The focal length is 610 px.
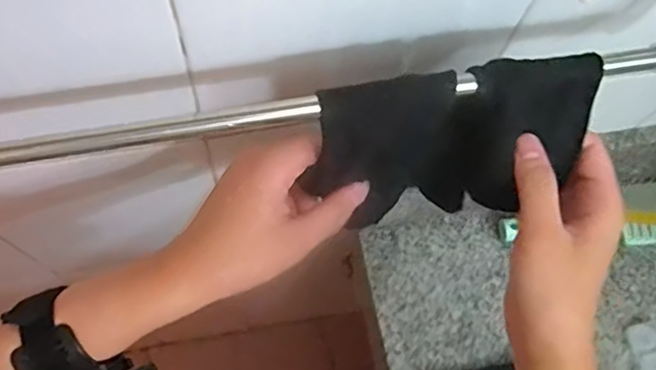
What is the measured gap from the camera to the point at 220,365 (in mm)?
1326

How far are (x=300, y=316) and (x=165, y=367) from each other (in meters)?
0.31

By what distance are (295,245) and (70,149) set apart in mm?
130

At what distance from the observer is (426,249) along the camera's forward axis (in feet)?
2.25

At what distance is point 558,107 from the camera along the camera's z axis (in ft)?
1.09

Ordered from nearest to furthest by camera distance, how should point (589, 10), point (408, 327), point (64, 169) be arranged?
point (589, 10) < point (64, 169) < point (408, 327)

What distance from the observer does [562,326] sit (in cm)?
32.6

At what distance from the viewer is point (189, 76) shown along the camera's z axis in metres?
0.35

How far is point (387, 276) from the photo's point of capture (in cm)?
66.7

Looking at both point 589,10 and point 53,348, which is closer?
point 53,348

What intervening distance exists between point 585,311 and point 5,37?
34.2 cm

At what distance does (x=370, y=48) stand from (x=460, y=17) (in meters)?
0.06

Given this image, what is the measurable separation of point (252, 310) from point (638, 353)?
33.32 inches

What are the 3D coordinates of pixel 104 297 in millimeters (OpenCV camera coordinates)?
(-125, 63, 337)

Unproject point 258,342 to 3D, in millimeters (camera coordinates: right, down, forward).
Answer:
(-153, 345, 1341)

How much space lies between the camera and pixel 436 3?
0.34 metres

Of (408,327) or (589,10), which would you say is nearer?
(589,10)

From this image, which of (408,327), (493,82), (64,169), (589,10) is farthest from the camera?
(408,327)

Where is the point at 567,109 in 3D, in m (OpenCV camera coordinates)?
(0.127, -0.041, 0.333)

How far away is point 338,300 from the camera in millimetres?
1339

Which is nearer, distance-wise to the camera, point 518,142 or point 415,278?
point 518,142

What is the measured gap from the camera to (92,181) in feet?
1.50

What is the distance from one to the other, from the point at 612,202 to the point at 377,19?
0.16 meters
